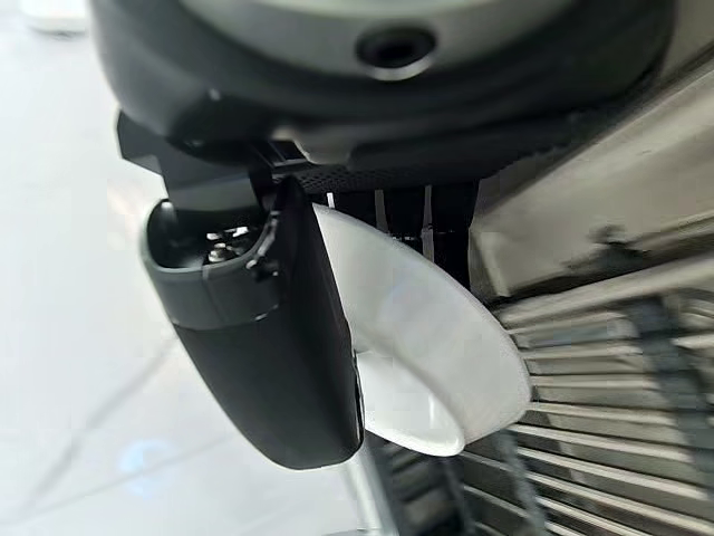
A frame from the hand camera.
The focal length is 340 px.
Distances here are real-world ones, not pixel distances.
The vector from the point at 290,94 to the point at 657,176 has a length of 5.0 inches.
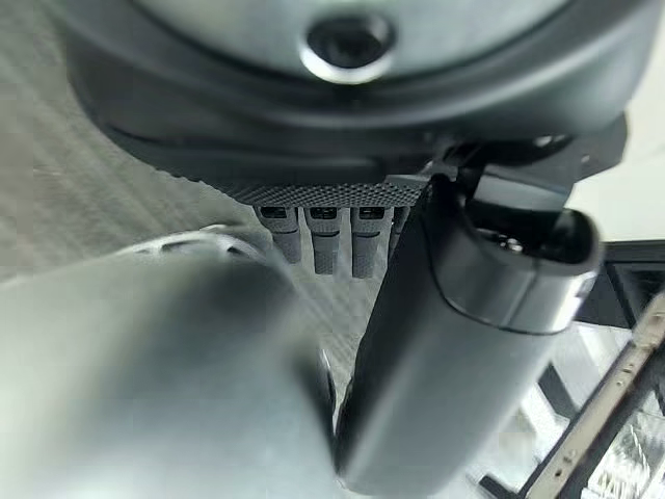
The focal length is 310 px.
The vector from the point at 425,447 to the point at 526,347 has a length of 1.6 inches.
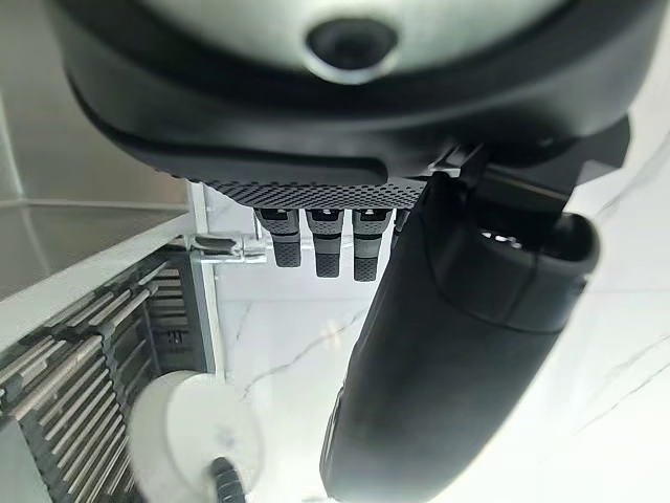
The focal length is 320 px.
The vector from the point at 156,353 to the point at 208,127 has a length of 19.6 inches.
